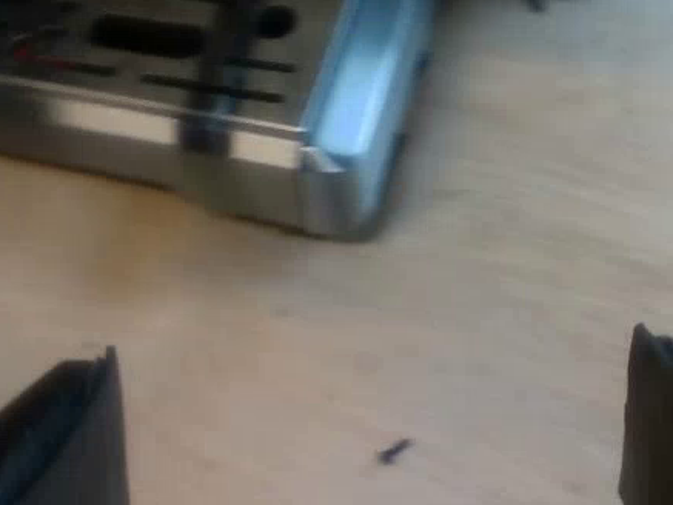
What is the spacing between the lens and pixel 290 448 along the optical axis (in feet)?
1.259

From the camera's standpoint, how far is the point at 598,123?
0.426 metres

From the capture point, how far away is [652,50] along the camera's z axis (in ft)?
1.441

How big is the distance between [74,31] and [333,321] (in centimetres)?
17.7

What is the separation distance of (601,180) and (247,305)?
166 millimetres

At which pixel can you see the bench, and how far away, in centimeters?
[552,194], 41.4 centimeters

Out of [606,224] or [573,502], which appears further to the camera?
[606,224]

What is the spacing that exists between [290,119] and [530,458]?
0.164m

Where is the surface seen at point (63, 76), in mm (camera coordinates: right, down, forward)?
(-120, -78, 420)

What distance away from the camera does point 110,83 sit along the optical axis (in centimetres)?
41.3

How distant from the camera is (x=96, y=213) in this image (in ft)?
1.489

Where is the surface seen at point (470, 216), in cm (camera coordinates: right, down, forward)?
(6.0, -1.6, 41.6)

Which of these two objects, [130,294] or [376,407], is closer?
[376,407]

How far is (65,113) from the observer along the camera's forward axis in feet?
1.363

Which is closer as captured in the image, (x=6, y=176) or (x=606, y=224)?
(x=606, y=224)

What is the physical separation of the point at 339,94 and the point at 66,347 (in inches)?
6.51

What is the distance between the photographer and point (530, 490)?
1.175ft

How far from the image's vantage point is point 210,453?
38.9 centimetres
